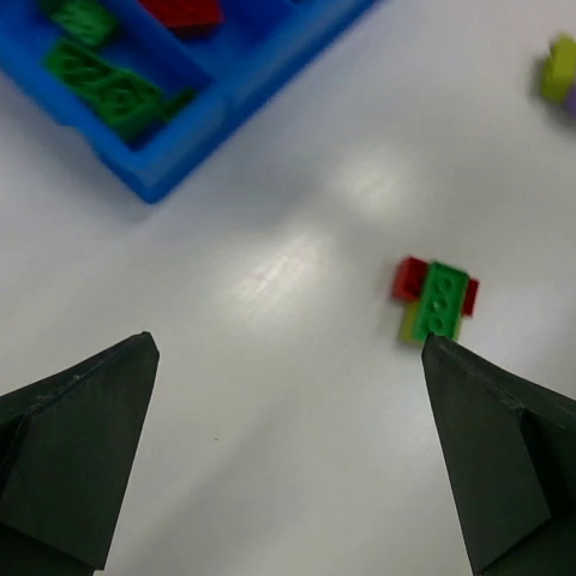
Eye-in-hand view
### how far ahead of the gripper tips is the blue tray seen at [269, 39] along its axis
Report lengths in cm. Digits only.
23.8

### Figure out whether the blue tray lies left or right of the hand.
left

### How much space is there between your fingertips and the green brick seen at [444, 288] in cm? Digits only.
24.3

